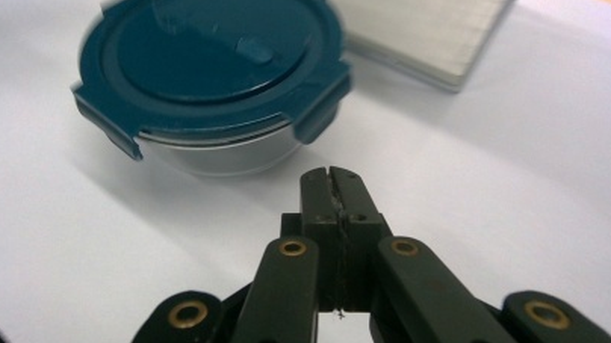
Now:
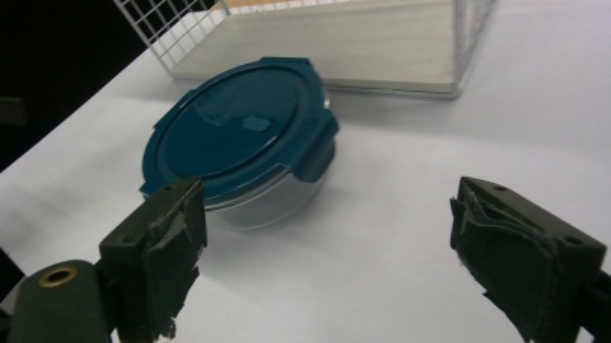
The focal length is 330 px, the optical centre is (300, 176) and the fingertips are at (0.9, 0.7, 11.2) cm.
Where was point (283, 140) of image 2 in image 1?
[286, 84]
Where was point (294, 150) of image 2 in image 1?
[300, 101]
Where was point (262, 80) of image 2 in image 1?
out of view
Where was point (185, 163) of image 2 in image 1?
[146, 74]
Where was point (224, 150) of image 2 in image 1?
[207, 72]
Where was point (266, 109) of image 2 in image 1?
[269, 38]
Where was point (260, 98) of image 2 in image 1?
[262, 21]
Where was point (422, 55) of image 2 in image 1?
[435, 34]
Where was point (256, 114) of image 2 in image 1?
[258, 36]
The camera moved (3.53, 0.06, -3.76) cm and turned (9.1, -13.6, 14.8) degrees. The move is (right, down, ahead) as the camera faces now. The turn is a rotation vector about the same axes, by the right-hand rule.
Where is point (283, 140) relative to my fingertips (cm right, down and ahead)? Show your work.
Same point in image 1: (286, 84)
Lens distortion: small
Corrected for the turn = (286, 84) rotated by (-9.1, 13.6, -14.8) degrees = (348, 134)
Parallax in x = 348 − 283 = 65 px
Pixels from centre = 348 − 300 = 48 px
Depth = (focal length × move right − pixels from centre × move ahead) ÷ parallax = (330 × 3.53 − 48 × (-3.76)) ÷ 65 = (1164.9 − (-180.48)) ÷ 65 = 1345.38 ÷ 65 = 20.7 cm
Right of the camera = (x − centre x) × depth ÷ focal length = (283 − 300) × 20.7 ÷ 330 = -1.1 cm
Down from the camera = (y − centre y) × depth ÷ focal length = (140 − 176) × 20.7 ÷ 330 = -2.3 cm
From the fingertips = (right, down, depth) − fingertips = (-1.1, -2.3, 20.7) − (0.9, 0.7, 11.2) = (-2.0, -3.0, 9.5) cm
Is that point where the fingertips would close? no
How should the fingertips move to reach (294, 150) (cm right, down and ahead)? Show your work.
Same point in image 1: (300, 101)
Lens distortion: small
Corrected for the turn = (300, 101) rotated by (-9.1, 13.6, -14.8) degrees = (365, 146)
Parallax in x = 365 − 294 = 71 px
Pixels from centre = 365 − 300 = 65 px
Depth = (focal length × move right − pixels from centre × move ahead) ÷ parallax = (330 × 3.53 − 65 × (-3.76)) ÷ 71 = (1164.9 − (-244.4)) ÷ 71 = 1409.3 ÷ 71 = 19.8 cm
Right of the camera = (x − centre x) × depth ÷ focal length = (294 − 300) × 19.8 ÷ 330 = -0.4 cm
Down from the camera = (y − centre y) × depth ÷ focal length = (150 − 176) × 19.8 ÷ 330 = -1.6 cm
From the fingertips = (right, down, depth) − fingertips = (-0.4, -1.6, 19.8) − (0.9, 0.7, 11.2) = (-1.3, -2.3, 8.6) cm
Is that point where the fingertips would close? no
